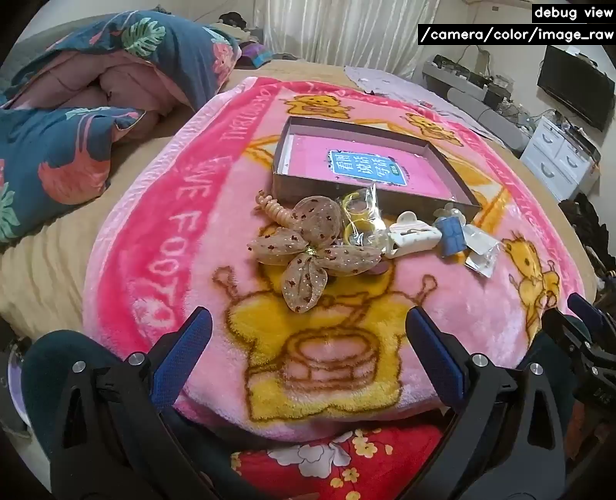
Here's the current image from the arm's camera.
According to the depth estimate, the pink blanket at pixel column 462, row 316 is 209 mm from the camera.
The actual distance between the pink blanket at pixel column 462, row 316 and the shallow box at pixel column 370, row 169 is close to 257 mm.
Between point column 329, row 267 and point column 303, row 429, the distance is 162 mm.
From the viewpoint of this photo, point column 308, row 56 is 2041 mm away.
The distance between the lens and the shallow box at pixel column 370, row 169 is 359 mm.
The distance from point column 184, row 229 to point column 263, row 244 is 110 mm.
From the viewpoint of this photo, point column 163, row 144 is 404 mm away.
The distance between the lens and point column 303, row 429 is 180 mm.
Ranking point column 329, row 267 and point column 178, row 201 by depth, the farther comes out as point column 178, row 201.
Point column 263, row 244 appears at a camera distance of 205 mm.
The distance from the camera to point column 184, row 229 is 244 mm.
